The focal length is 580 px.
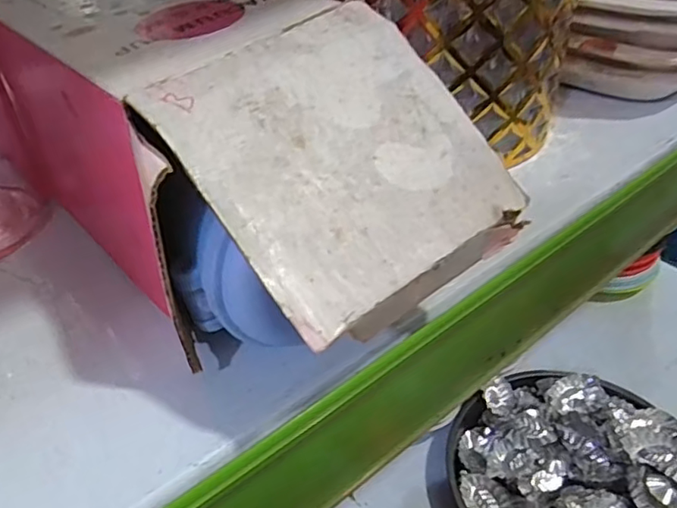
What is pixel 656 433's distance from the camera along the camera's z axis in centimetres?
50.2

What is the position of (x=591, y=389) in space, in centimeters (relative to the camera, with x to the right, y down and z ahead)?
(24.2, 13.0, 55.6)

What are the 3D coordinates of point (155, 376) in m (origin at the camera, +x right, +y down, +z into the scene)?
(-0.054, 0.036, 0.165)

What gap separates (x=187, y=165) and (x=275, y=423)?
0.072m

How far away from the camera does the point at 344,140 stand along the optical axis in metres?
0.141

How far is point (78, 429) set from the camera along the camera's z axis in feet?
0.500

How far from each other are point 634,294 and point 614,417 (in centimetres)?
21.8

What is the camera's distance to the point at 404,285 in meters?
0.134

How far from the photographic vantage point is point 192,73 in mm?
139

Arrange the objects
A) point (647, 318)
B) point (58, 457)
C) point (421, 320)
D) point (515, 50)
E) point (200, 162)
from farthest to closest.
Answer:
1. point (647, 318)
2. point (515, 50)
3. point (421, 320)
4. point (58, 457)
5. point (200, 162)

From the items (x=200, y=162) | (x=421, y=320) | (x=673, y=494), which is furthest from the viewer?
(x=673, y=494)

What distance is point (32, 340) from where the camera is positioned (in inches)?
7.08

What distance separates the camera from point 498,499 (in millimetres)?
483

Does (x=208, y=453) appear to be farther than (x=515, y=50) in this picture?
No

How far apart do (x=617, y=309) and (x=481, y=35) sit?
559 mm

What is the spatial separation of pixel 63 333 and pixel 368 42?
0.418ft

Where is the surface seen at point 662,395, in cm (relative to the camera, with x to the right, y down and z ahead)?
(33.7, 14.8, 60.6)

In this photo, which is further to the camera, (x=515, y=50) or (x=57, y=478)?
(x=515, y=50)

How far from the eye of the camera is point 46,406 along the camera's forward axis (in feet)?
0.520

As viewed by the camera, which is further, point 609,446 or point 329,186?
point 609,446

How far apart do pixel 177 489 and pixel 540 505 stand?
16.46 inches

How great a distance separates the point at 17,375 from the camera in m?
0.168

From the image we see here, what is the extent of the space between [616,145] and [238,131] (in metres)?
0.199
